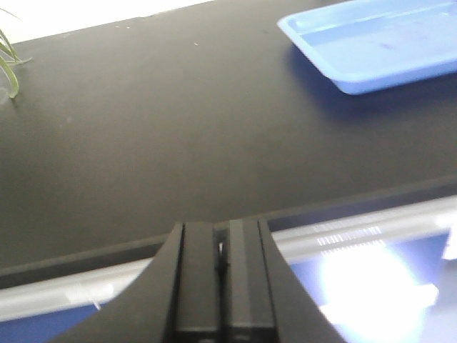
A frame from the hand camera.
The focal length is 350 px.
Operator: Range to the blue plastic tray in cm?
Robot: 50.3
